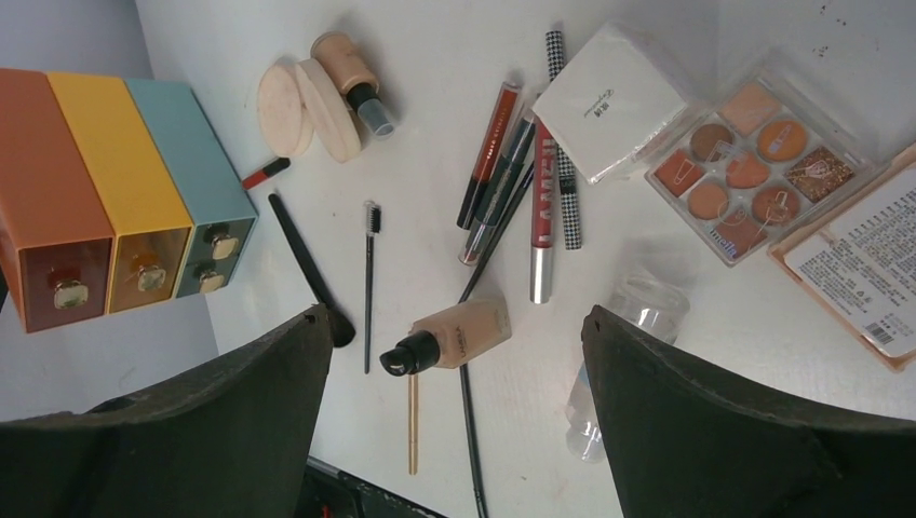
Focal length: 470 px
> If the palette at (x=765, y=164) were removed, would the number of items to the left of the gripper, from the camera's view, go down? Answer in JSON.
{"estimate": "no"}
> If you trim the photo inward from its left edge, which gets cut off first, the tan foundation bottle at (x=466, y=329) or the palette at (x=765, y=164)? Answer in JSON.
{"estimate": "the tan foundation bottle"}
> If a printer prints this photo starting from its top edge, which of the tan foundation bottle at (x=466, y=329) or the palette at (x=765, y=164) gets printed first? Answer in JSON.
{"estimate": "the palette"}
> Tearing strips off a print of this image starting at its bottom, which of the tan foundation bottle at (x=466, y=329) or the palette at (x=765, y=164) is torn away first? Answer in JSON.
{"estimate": "the tan foundation bottle"}
